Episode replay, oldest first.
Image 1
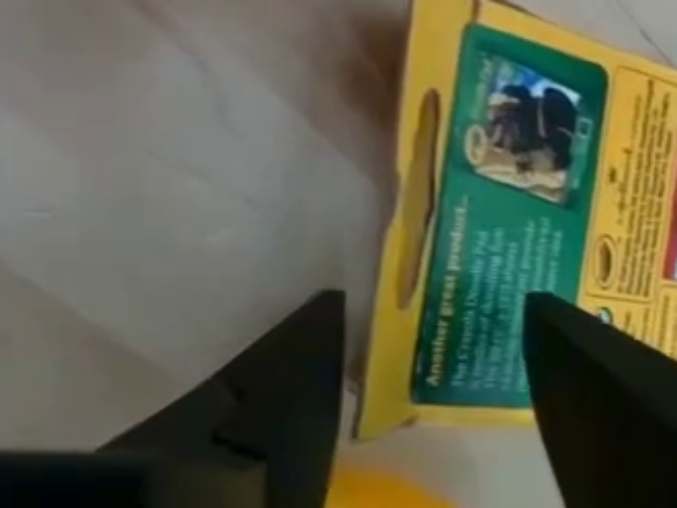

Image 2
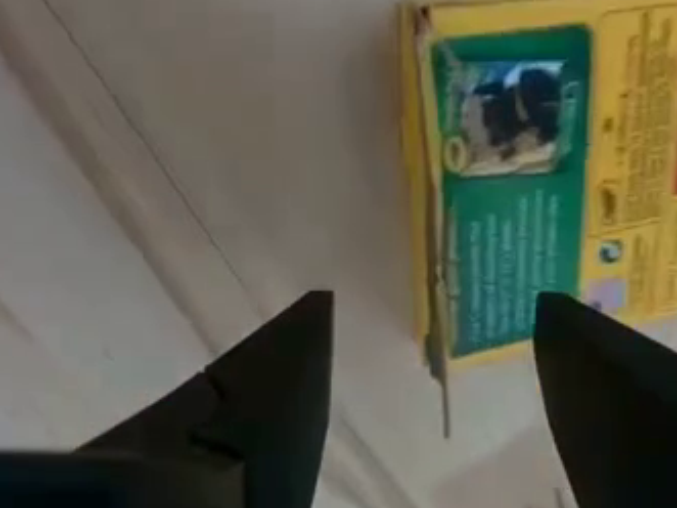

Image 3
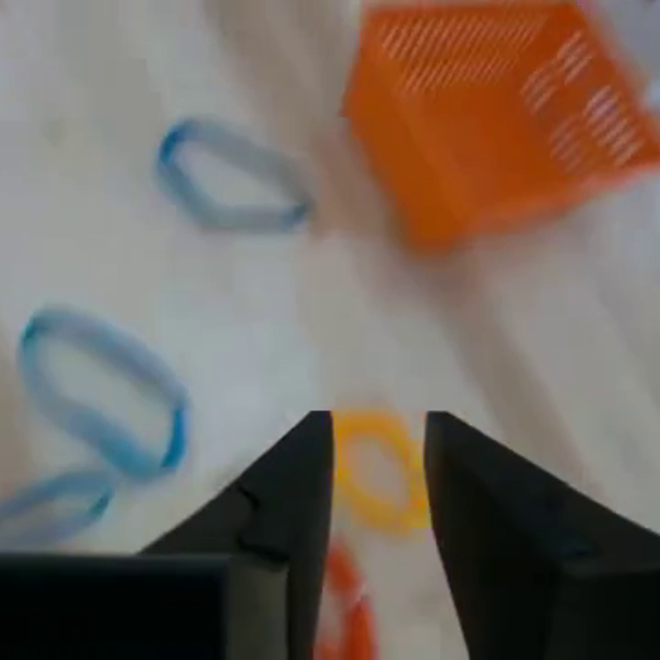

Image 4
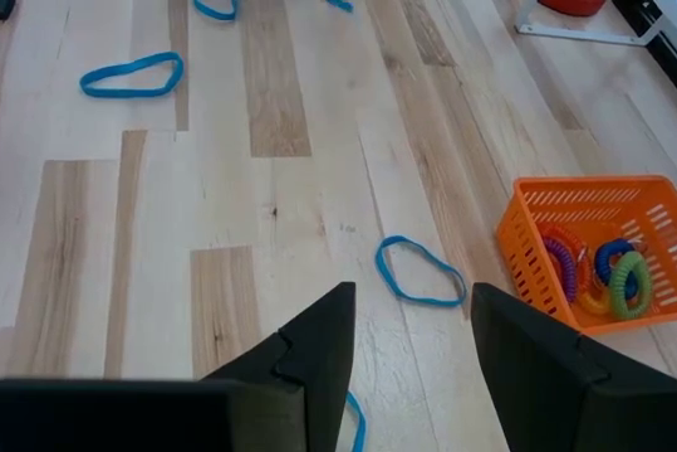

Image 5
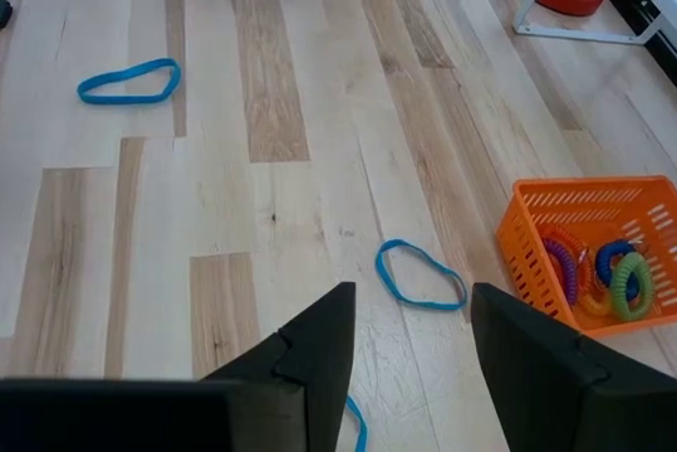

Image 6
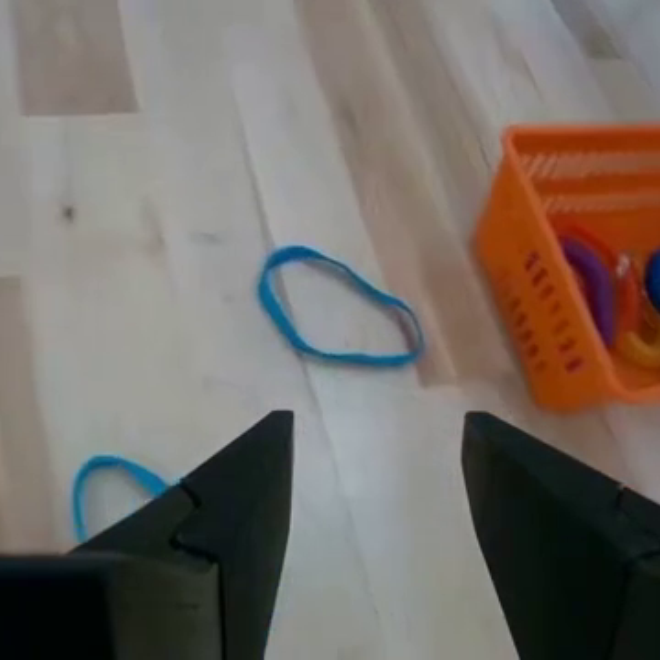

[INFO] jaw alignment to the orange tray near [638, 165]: Right 13.0cm; up 3.3cm
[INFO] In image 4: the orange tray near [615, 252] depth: 32.4cm
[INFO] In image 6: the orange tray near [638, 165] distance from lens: 26.6cm
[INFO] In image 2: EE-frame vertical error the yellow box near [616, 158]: Up 1.8cm
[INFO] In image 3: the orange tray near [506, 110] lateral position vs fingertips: Right 9.8cm
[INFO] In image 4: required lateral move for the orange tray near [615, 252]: Right
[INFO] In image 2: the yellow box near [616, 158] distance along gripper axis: 3.0cm
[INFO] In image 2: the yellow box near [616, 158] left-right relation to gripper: Right
